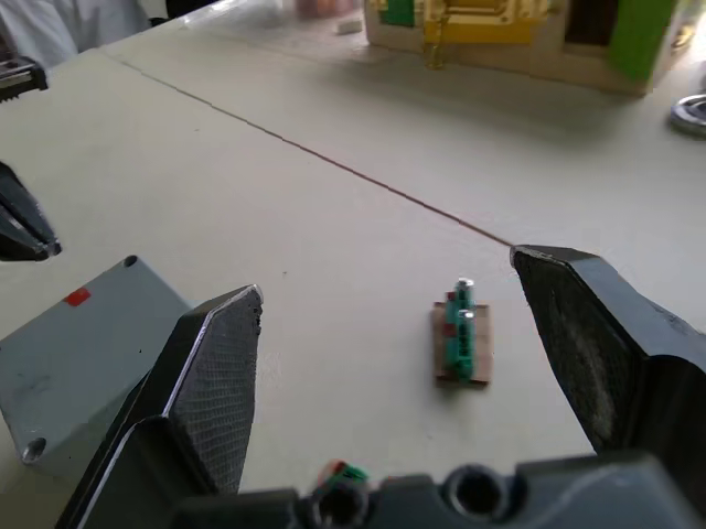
Prompt: Is the surface at 425,400 more than 0.5 m from where the picture was taken?
Response: no

Prompt: Any idea how far the surface at 449,346 is from the surface at 617,310? Roughly is fine.
Response: ~0.14 m

Prompt: At what distance from the camera does the surface at 365,391 appear? Roughly is fine.
Response: ~0.20 m

